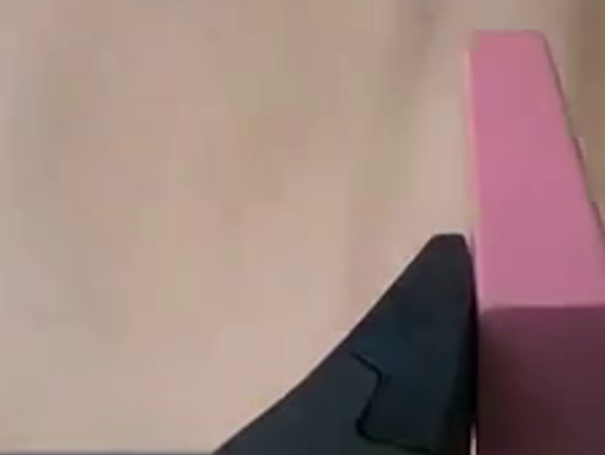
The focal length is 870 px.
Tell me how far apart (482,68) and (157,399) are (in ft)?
0.494

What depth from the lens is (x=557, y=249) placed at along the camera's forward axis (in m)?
0.087

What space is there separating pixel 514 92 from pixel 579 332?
1.83 inches

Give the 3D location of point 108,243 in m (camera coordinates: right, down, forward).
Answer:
(-0.053, 0.004, 0.260)

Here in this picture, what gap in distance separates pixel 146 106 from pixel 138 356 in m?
0.074

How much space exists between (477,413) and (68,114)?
0.706 feet

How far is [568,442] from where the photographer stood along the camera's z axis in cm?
8.6

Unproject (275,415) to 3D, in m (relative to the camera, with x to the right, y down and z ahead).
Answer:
(-0.002, 0.014, 0.067)

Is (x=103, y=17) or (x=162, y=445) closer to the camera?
(x=162, y=445)

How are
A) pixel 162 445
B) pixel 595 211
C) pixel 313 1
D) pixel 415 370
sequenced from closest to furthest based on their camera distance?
pixel 415 370 < pixel 595 211 < pixel 162 445 < pixel 313 1

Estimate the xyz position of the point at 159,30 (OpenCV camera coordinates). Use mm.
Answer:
(-43, -61, 276)

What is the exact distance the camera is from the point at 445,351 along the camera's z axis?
7.5 cm

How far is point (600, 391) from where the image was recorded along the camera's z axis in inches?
3.26

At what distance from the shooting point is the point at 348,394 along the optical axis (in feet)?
0.225

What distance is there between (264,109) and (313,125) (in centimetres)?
1.6

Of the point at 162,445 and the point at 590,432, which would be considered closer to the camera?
the point at 590,432

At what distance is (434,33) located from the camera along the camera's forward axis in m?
0.251

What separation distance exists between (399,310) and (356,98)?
0.174 m

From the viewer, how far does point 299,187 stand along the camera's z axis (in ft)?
0.816

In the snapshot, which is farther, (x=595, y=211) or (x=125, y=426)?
(x=125, y=426)

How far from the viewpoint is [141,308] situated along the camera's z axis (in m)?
0.251

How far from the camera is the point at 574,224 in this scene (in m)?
0.091

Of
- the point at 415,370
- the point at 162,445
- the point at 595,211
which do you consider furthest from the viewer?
the point at 162,445
